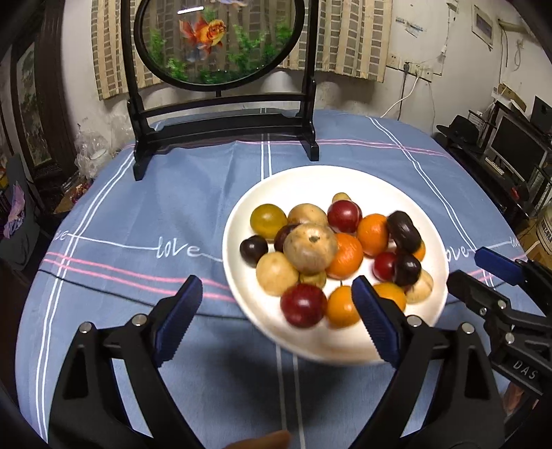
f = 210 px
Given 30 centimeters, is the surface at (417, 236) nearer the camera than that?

yes

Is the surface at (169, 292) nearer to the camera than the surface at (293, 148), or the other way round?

the surface at (169, 292)

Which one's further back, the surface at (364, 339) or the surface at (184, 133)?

the surface at (184, 133)

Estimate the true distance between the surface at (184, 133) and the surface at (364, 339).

44.1 centimeters

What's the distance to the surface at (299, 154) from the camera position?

39.4 centimeters

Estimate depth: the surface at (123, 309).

16.8 centimeters

